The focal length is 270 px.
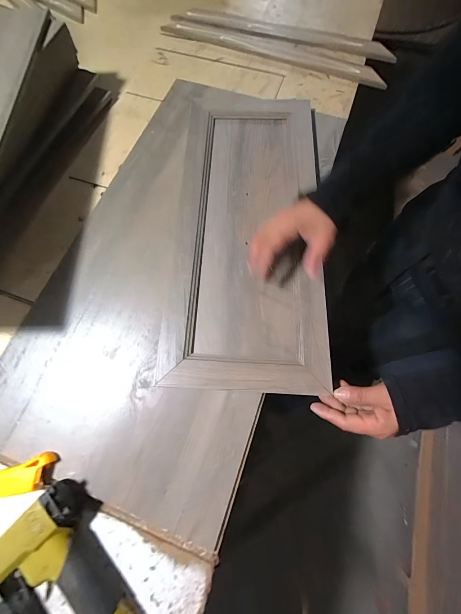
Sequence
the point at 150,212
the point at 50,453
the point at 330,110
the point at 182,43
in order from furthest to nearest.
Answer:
the point at 182,43 → the point at 330,110 → the point at 150,212 → the point at 50,453

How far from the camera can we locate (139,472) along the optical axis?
1.175 feet

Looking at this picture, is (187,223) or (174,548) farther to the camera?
(187,223)

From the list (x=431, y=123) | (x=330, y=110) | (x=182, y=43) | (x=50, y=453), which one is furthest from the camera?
(x=182, y=43)

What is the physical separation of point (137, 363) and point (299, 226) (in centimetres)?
29.2

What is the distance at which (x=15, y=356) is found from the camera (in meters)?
0.399

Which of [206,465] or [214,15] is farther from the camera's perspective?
[214,15]

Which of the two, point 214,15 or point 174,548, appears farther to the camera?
point 214,15

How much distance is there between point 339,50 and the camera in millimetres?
557

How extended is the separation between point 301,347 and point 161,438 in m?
0.223

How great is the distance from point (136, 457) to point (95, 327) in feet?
0.613

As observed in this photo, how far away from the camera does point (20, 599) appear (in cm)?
32.5

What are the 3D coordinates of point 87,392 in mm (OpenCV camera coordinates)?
(-195, 115, 383)

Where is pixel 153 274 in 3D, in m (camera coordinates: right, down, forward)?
(-0.121, -0.056, 0.427)

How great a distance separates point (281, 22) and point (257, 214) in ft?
1.883

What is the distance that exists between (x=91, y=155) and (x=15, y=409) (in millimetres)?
441

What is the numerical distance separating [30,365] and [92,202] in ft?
0.928

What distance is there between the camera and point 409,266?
469 mm

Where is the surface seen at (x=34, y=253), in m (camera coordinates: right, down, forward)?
(-0.322, -0.092, 0.445)

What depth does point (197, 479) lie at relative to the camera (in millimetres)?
354

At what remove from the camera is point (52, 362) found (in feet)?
1.299

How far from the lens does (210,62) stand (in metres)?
0.560

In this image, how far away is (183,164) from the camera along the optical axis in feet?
1.573
